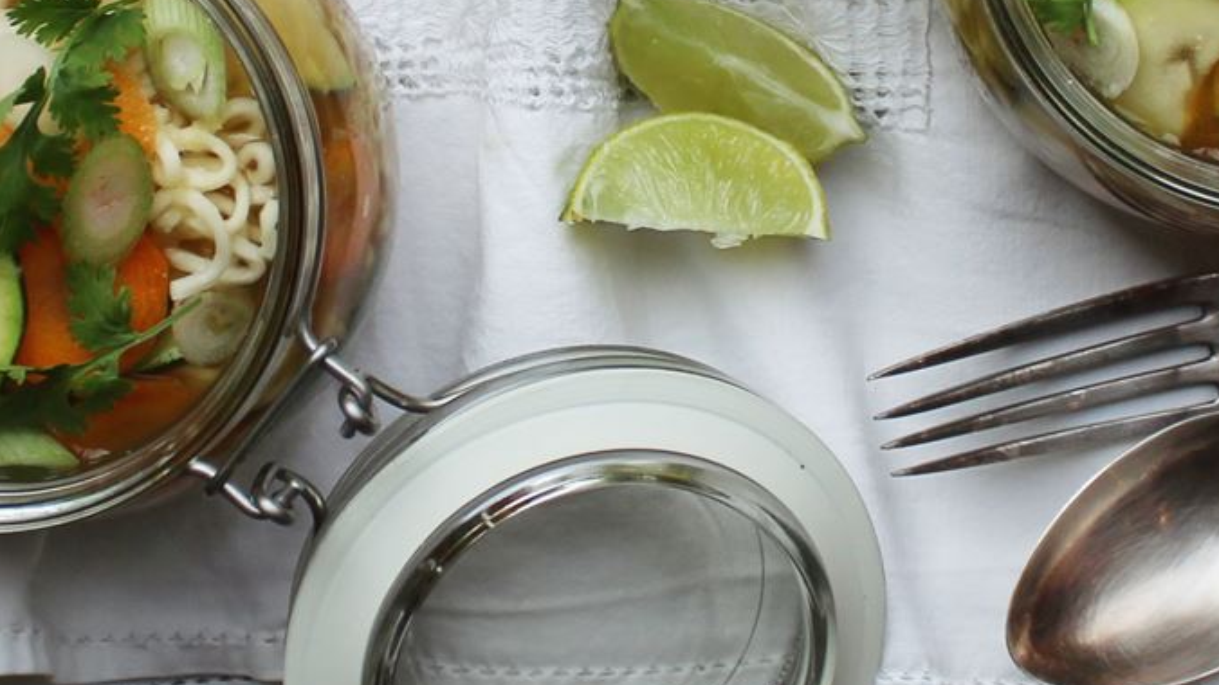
Question: how wide would u say the squeezed lime wedge near <700, 181> is
A. 3.3 inches B. 0.8 inches C. 1.6 inches D. 7.0 inches
Answer: B

Question: Q: distance between the squeezed lime wedge near <700, 181> and the jar clamp lever near <280, 476>?
A. 2.1 inches B. 6.2 inches C. 1.2 inches D. 3.6 inches
Answer: D

Question: How far away from the viewer does the squeezed lime wedge near <700, 181> sit?
A. 34.2 inches B. 62.5 inches C. 114.1 inches D. 18.7 inches
Answer: D

Question: What is the longest measurement of the squeezed lime wedge near <700, 181>?
A. 3.2 inches B. 1.6 inches
Answer: B

